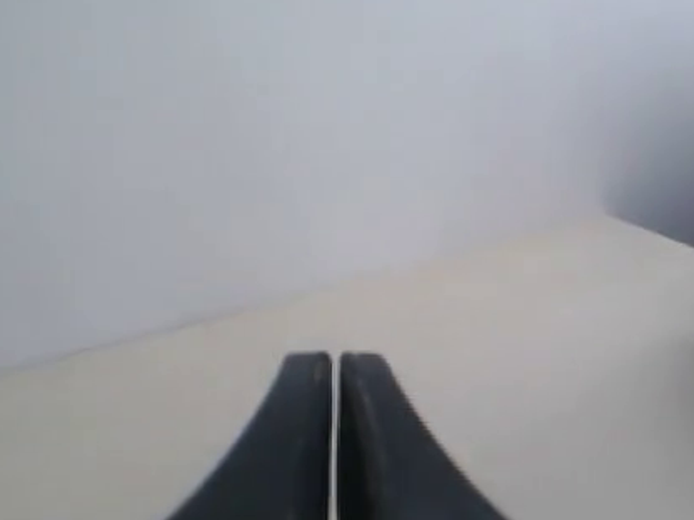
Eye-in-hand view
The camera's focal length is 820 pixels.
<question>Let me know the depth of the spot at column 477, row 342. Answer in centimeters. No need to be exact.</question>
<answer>81 centimeters</answer>
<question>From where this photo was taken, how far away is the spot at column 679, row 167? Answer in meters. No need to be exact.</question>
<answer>1.16 meters</answer>
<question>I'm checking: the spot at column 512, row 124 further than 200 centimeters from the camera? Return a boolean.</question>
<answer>False</answer>
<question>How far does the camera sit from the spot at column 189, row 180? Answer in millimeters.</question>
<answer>726 millimeters</answer>
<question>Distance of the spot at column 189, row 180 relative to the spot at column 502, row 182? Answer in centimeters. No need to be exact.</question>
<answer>40 centimeters</answer>
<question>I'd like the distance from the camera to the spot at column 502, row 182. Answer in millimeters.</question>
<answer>967 millimeters</answer>
